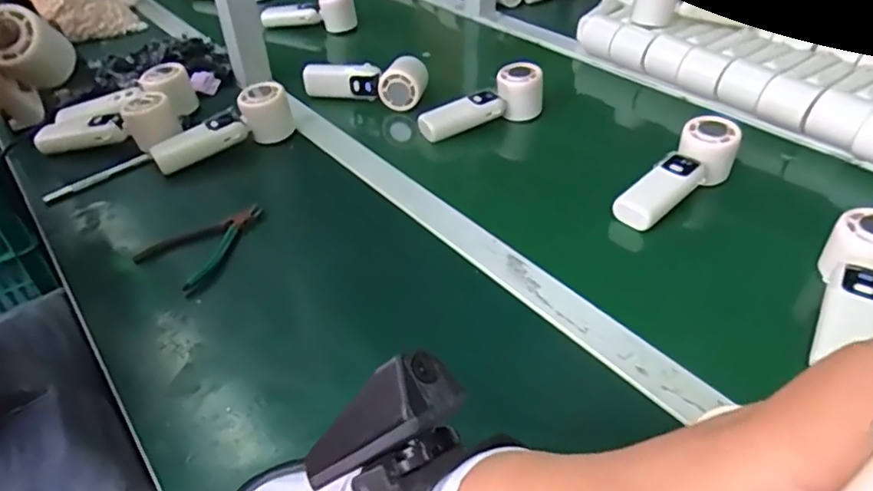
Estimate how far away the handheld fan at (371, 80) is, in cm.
79.0
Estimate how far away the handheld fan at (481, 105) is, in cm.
73.1
